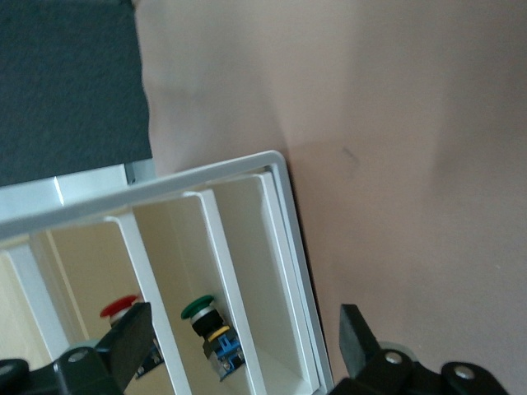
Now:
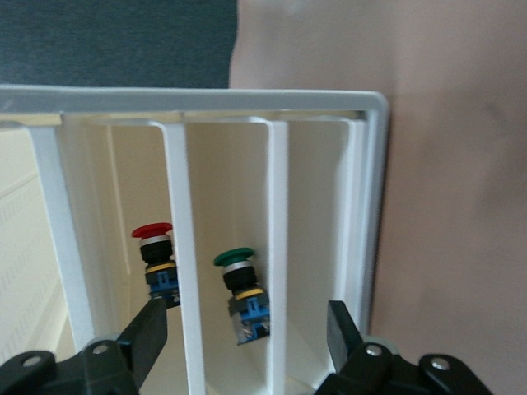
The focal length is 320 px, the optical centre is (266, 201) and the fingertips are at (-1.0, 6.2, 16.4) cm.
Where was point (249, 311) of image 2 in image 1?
[222, 348]
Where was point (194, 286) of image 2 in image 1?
[172, 341]
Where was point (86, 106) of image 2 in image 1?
[51, 221]
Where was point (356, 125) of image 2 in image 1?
[265, 177]
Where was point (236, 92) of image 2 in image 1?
[168, 179]
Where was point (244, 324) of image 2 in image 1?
[221, 360]
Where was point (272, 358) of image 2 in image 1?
[252, 383]
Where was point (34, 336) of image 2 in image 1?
out of view
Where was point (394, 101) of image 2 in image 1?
[287, 153]
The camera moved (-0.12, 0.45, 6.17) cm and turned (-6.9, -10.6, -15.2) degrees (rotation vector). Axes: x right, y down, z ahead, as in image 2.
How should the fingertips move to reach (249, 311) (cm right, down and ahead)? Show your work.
Same point in image 1: (222, 348)
Lens distortion: small
With the camera's turn undone = (222, 348) rotated by (6.9, 10.6, 15.2) degrees = (252, 294)
Shift in y = 294 - 311 = -17 px
Pixels from centre = 294 - 201 = 93 px
Depth = (focal length * move down - pixels from centre * move ahead) / shift = (320 * 0.45 - 93 * 6.17) / (-17) = (144 - 573.81) / (-17) = -429.81 / (-17) = 25.3 cm
Right of the camera = (x - centre x) * depth / focal length = (249 - 266) * 25.3 / 320 = -1.3 cm
Down from the camera = (y - centre y) * depth / focal length = (311 - 201) * 25.3 / 320 = 8.7 cm
From the fingertips = (right, down, depth) - fingertips = (-1.3, 8.7, 25.3) - (-1.0, 6.2, 16.4) = (-0.3, 2.5, 8.9) cm
Between the fingers? no
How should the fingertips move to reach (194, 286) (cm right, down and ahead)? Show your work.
Same point in image 1: (172, 341)
Lens distortion: small, but the parallax is too slight for a reliable depth
Depth by eye: about 21.1 cm
Right of the camera = (x - centre x) * depth / focal length = (194 - 266) * 21.1 / 320 = -4.7 cm
Down from the camera = (y - centre y) * depth / focal length = (286 - 201) * 21.1 / 320 = 5.6 cm
From the fingertips = (right, down, depth) - fingertips = (-4.7, 5.6, 21.1) - (-1.0, 6.2, 16.4) = (-3.7, -0.6, 4.7) cm
Between the fingers? no
